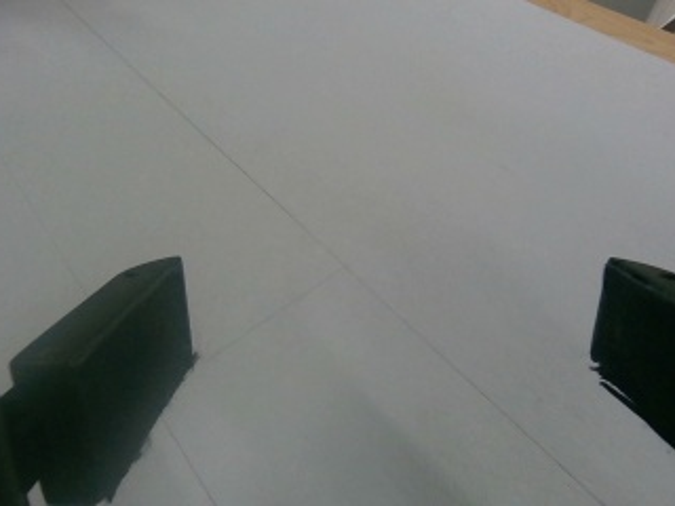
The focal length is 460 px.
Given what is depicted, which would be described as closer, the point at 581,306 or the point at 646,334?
the point at 646,334

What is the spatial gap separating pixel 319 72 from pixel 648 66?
0.235 metres

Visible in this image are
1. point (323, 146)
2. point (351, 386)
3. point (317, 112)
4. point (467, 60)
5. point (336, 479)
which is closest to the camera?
point (336, 479)

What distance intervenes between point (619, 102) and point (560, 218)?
0.125 meters

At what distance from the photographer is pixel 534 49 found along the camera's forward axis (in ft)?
1.086

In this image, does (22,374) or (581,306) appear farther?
(581,306)

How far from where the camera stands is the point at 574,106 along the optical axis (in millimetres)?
287

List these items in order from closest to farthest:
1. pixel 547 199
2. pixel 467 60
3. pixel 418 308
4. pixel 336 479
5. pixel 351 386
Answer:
pixel 336 479, pixel 351 386, pixel 418 308, pixel 547 199, pixel 467 60

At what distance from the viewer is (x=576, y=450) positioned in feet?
0.516

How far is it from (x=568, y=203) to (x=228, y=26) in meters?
0.270

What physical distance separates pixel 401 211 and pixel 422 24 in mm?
203

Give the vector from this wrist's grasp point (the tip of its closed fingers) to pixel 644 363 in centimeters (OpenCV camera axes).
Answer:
(4.1, 1.3, -3.6)

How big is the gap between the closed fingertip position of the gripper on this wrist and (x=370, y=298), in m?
0.085

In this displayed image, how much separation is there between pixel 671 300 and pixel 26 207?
0.844 ft

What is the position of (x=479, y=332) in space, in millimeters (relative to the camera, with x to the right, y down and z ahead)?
(58, 32, 186)

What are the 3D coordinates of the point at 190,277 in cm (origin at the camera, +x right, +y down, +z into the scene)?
(-6.4, 1.1, 20.2)

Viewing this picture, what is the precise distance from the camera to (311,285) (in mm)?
200

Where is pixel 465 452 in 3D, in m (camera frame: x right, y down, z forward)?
(0.044, 0.069, 0.157)

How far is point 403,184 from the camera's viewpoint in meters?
0.240

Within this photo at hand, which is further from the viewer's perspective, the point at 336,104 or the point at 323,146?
the point at 336,104

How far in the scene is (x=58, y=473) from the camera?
65 millimetres

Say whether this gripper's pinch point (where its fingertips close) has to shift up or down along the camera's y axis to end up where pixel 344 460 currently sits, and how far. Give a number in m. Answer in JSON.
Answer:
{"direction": "down", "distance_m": 0.064}

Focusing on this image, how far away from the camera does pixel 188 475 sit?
15.2 centimetres

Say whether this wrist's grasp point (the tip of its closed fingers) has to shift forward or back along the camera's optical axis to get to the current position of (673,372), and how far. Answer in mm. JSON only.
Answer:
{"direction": "back", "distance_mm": 41}

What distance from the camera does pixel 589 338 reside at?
0.606 feet

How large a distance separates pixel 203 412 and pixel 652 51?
1.378 ft

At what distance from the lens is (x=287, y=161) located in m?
0.249
